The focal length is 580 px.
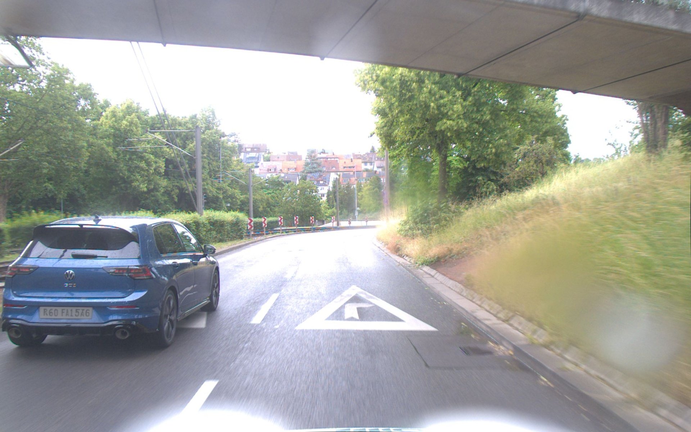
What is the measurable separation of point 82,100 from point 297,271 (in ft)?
131

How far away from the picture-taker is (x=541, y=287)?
25.6 feet

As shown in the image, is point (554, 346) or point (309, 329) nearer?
point (554, 346)

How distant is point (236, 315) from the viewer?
9.12 m

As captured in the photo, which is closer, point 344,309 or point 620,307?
point 620,307

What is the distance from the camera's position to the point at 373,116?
19.8 meters

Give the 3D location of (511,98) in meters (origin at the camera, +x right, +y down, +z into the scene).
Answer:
(5.82, -3.92, 21.06)

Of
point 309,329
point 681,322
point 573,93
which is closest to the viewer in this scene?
point 681,322

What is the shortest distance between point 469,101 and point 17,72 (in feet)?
44.1

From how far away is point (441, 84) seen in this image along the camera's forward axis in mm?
20199

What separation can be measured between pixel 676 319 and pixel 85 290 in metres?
5.18

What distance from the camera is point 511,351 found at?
22.4 ft

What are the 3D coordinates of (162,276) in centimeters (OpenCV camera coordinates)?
(-194, 63, 596)

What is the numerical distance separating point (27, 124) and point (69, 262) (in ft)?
149

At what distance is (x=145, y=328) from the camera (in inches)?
227

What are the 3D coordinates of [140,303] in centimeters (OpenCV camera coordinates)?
(-206, 85, 569)

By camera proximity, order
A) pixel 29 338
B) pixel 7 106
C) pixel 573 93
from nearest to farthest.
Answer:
pixel 29 338, pixel 573 93, pixel 7 106

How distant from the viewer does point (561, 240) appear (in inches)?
332

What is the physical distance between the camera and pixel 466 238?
15.9 meters

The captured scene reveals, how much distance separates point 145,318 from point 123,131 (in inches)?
2092

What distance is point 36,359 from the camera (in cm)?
575

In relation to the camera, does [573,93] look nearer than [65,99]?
Yes

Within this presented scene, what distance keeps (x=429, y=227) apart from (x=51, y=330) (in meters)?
16.2
